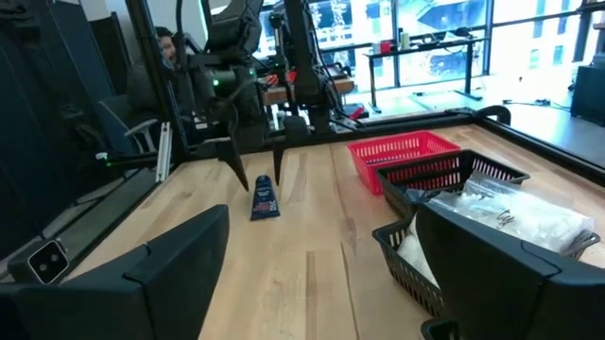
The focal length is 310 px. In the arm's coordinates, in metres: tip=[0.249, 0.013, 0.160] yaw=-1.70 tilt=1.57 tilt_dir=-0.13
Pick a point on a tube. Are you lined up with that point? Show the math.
Tube: at (265, 204)
Going straight down, the gripper lands: below the image
Gap right in the image ~ -0.097 m
Gap up in the image ~ 0.345 m
Image right, in the arm's axes = (cos(yaw), sin(yaw)) = (cos(-1.70), sin(-1.70)) = (-0.129, -0.992)
Image up, in the arm's axes = (-sin(yaw), cos(yaw)) = (0.992, -0.129)
Move = gap right * image right + gap up * image up = -0.097 * (-0.129, -0.992) + 0.345 * (0.992, -0.129) = (0.355, 0.052) m
New position = tip + move = (0.249, 0.013) + (0.355, 0.052) = (0.604, 0.065) m
Distance to move = sqrt(0.355**2 + 0.052**2) = 0.359 m
Lined up (within 0.02 m)? 0.359 >= 0.02, so no
